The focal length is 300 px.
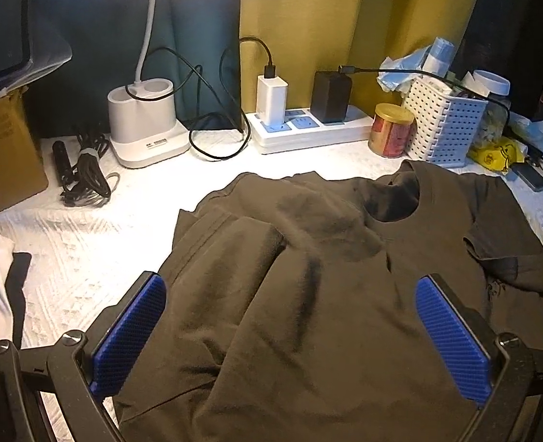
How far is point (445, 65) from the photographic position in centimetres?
31.1

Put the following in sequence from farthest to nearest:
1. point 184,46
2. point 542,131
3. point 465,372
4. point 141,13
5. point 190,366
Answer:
1. point 542,131
2. point 184,46
3. point 141,13
4. point 190,366
5. point 465,372

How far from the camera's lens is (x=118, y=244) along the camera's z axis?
0.821 feet

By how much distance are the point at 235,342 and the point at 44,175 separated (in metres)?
0.295

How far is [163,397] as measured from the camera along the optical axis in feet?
0.500

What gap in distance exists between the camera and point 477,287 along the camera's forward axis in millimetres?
231

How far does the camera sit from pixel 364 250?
257 mm

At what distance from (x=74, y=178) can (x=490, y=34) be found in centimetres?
99.6

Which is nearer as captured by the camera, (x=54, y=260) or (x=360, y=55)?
(x=54, y=260)

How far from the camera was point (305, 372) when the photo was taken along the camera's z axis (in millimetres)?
187

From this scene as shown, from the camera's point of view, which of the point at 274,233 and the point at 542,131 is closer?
the point at 274,233

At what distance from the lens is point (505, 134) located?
0.387m

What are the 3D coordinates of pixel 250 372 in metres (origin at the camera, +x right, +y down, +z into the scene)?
(-0.015, 0.098, 0.175)

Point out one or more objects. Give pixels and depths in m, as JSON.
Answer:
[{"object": "tabletop", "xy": [101, 249], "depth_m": 0.244}, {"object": "shirt", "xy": [318, 307], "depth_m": 0.224}]

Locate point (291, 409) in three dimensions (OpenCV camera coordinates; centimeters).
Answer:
(1.1, 12.4, 16.6)

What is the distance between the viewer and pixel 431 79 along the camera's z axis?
1.067 ft

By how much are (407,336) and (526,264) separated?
0.184 meters

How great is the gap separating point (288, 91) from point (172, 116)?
0.542ft
